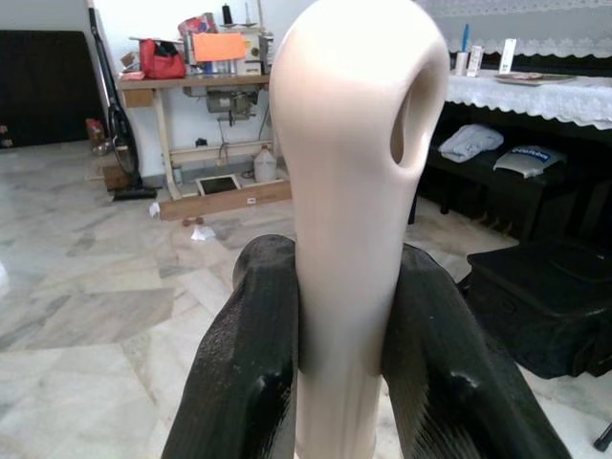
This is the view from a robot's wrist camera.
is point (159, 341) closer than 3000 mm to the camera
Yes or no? Yes
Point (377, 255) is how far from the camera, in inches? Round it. 3 in
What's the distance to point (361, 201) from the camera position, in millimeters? 62 mm
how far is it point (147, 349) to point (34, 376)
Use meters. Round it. 0.31 m
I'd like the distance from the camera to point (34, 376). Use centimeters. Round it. 114 cm
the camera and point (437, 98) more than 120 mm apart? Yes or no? No
